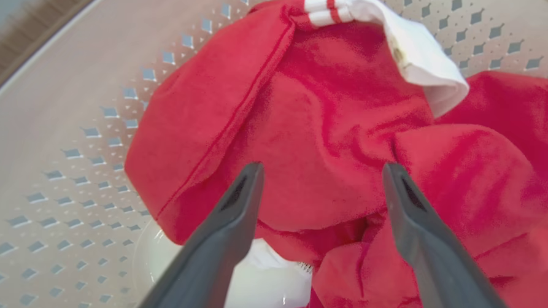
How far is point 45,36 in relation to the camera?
0.104m

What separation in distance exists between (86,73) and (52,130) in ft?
0.085

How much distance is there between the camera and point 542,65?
0.126 metres

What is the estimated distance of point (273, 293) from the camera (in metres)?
0.216

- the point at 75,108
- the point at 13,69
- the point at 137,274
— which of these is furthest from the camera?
the point at 137,274

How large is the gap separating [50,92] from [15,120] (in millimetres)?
14

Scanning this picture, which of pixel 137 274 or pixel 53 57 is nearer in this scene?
pixel 53 57

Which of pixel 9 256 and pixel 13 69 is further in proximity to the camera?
pixel 9 256

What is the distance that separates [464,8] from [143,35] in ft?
0.485

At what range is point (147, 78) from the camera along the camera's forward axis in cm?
14.0

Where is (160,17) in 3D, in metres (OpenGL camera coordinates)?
(-0.045, 0.055, -0.126)

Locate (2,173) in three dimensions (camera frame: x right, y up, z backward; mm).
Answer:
(-97, -7, -116)

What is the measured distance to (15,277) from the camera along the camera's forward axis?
138mm

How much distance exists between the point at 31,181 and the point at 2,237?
0.085 feet

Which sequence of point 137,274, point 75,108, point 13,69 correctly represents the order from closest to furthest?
1. point 13,69
2. point 75,108
3. point 137,274

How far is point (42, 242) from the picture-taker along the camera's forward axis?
5.73 inches

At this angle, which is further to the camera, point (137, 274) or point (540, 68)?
point (137, 274)

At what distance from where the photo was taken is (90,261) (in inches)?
6.94

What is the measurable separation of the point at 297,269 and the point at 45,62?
7.08 inches

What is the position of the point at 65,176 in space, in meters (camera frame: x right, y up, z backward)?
(-0.090, -0.010, -0.139)

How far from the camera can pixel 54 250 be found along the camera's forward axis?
15.3cm

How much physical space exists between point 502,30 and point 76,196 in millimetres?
218

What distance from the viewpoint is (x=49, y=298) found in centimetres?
15.4
